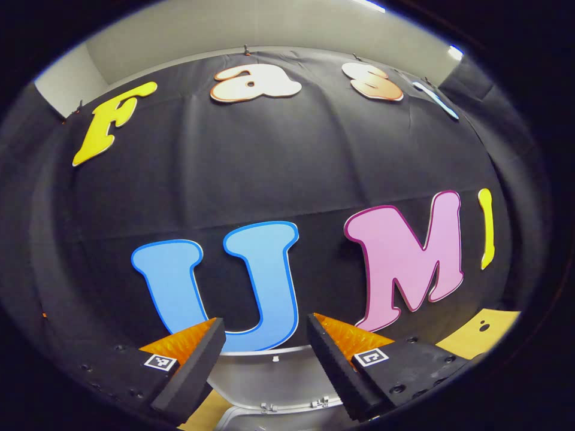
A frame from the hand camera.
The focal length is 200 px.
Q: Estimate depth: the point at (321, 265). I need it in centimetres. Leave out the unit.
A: 33.1
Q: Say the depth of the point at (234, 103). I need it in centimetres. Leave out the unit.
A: 34.4
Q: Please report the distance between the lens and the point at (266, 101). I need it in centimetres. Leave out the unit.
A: 35.4
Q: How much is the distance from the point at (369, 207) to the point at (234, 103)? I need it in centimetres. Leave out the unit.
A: 37.5
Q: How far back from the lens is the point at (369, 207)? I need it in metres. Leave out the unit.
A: 0.343
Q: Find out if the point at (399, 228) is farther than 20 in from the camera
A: no
